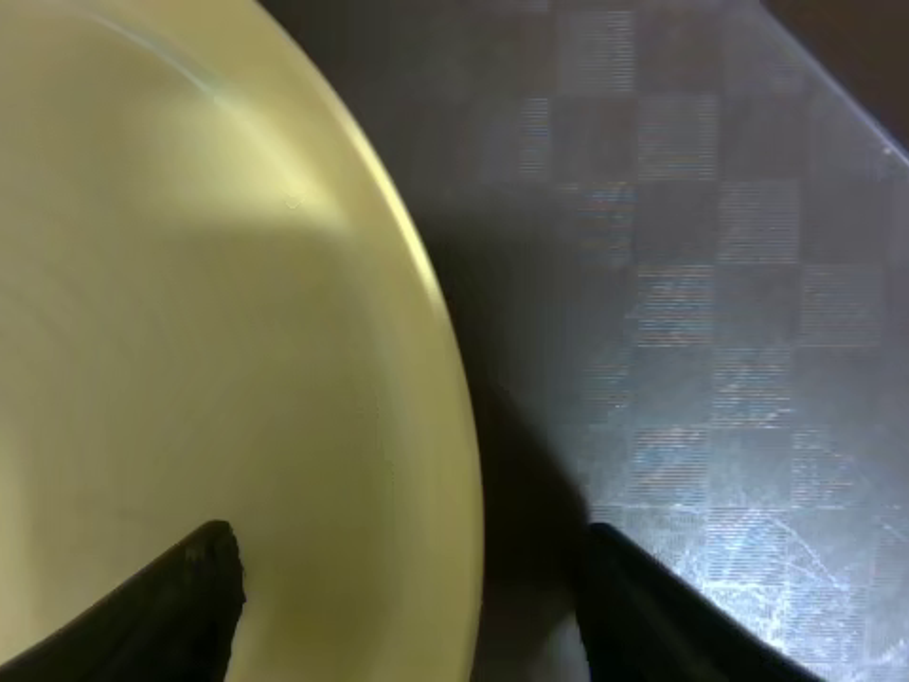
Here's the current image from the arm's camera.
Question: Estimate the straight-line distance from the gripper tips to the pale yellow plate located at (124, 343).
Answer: 5.3 cm

